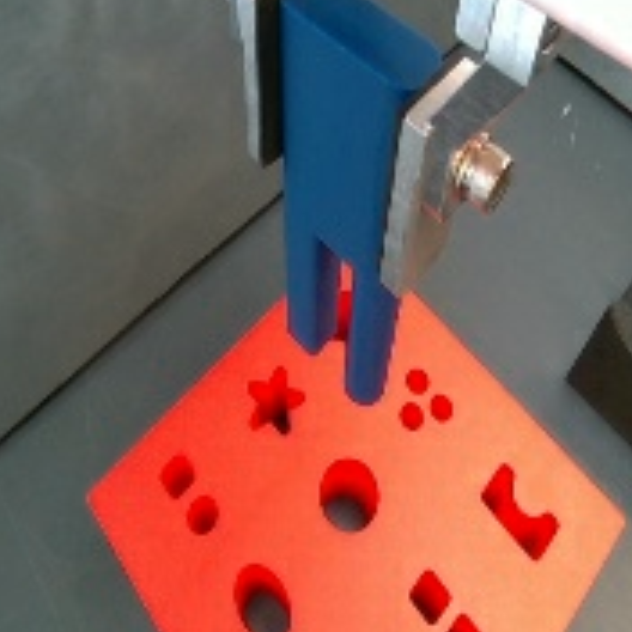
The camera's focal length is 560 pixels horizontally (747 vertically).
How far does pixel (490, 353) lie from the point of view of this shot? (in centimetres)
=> 43.9 cm
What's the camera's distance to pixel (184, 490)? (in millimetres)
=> 369 mm
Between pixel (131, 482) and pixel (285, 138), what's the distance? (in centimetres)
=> 24.4 cm
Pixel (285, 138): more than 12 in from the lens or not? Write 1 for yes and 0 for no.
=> 0
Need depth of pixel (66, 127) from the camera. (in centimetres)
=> 40.1 cm
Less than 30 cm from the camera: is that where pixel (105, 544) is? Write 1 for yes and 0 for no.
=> 0
